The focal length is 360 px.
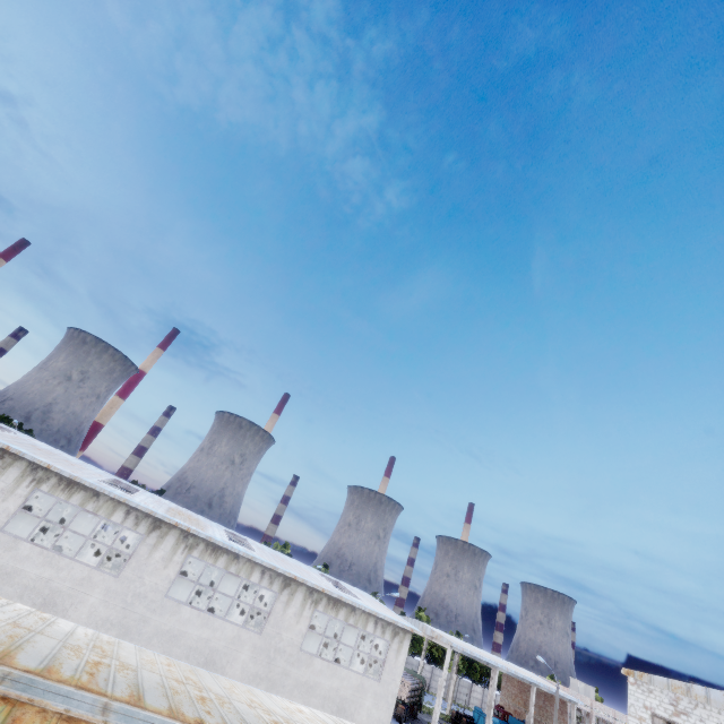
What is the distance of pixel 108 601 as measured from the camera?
57.2ft

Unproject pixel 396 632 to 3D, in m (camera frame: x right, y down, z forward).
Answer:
(2.19, 17.19, 22.97)

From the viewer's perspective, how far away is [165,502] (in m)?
24.8

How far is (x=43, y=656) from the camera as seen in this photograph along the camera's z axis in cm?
632

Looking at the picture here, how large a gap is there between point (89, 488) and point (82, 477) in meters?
0.65

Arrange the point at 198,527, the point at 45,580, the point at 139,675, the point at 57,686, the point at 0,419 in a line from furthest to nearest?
1. the point at 0,419
2. the point at 198,527
3. the point at 45,580
4. the point at 139,675
5. the point at 57,686

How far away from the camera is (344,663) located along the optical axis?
27156 millimetres

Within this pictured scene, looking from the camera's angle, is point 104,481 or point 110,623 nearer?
point 110,623

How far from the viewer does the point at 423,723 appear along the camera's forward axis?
40969 mm

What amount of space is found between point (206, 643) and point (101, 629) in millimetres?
4908

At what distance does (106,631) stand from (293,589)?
9031 mm

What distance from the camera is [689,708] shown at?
23.5 metres

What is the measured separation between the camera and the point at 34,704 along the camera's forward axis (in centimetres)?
475

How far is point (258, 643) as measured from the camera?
1955 cm

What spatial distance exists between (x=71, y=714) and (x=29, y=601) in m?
16.9

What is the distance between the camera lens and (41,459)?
1789cm

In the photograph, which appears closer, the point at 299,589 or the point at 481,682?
the point at 299,589

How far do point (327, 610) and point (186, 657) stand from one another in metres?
7.60

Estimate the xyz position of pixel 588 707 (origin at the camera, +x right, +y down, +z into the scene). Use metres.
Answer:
(29.23, 44.54, 46.66)

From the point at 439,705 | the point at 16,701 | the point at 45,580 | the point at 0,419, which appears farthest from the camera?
the point at 0,419

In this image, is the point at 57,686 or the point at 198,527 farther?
the point at 198,527

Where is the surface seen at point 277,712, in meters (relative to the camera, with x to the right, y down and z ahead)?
(-2.17, 9.02, 9.33)

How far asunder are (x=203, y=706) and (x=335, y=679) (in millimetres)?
17533
